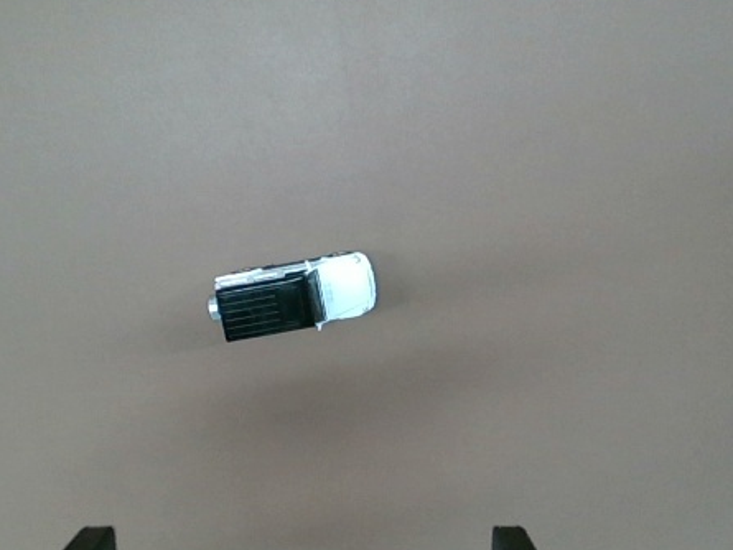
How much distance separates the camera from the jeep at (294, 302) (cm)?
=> 46.5 centimetres
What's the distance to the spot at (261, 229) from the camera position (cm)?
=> 51.9 centimetres
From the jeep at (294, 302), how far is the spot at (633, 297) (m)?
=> 0.293 metres
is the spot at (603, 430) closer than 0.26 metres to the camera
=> no
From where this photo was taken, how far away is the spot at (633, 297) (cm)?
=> 55.0 centimetres
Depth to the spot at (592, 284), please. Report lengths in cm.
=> 54.5 centimetres
